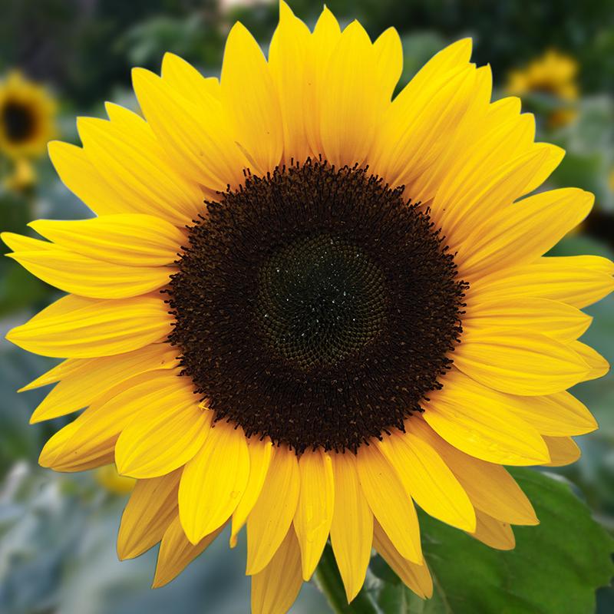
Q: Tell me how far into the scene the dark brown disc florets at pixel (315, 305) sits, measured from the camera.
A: 35 centimetres.
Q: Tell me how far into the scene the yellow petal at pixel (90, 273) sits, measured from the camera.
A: 33 centimetres.
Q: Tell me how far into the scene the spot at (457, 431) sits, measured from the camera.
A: 32 centimetres.
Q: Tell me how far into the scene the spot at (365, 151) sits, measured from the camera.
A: 33 centimetres.
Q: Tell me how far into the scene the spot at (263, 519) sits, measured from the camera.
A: 32 centimetres.
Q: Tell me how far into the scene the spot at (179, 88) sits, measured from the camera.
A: 32 centimetres.
